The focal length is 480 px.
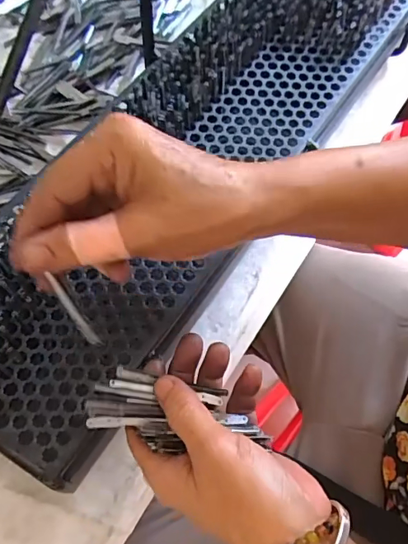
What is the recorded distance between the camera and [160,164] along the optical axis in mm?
231

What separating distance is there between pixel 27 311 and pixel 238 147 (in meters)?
0.196

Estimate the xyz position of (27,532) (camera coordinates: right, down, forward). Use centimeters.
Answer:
(-11.5, 17.0, 29.0)

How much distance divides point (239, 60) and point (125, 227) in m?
0.240

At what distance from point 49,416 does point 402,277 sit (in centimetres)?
33.5

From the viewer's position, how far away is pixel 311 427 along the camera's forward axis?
1.325 feet

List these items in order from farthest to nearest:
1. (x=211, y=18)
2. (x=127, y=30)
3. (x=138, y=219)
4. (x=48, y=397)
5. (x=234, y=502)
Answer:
(x=127, y=30) > (x=211, y=18) > (x=48, y=397) > (x=138, y=219) > (x=234, y=502)

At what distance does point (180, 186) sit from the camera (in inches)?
9.14

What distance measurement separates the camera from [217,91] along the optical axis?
0.405 m

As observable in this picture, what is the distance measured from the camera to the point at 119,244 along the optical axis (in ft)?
0.770

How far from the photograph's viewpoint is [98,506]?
0.301 meters

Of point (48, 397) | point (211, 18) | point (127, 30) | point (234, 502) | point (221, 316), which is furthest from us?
point (127, 30)

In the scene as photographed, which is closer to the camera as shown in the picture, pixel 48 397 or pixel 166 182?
pixel 166 182

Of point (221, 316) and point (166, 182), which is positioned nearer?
point (166, 182)

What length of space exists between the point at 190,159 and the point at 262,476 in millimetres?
155

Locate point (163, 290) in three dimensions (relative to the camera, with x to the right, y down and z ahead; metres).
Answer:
(-0.026, 0.014, 0.312)

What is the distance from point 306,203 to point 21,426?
0.202 m

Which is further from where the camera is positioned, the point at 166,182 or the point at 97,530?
the point at 97,530

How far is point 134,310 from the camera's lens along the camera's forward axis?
304mm

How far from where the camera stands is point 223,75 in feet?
1.329

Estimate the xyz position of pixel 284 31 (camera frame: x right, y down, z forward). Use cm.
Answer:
(6.8, -19.6, 43.6)

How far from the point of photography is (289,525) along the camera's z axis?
0.200 metres

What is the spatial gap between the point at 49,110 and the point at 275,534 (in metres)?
0.405
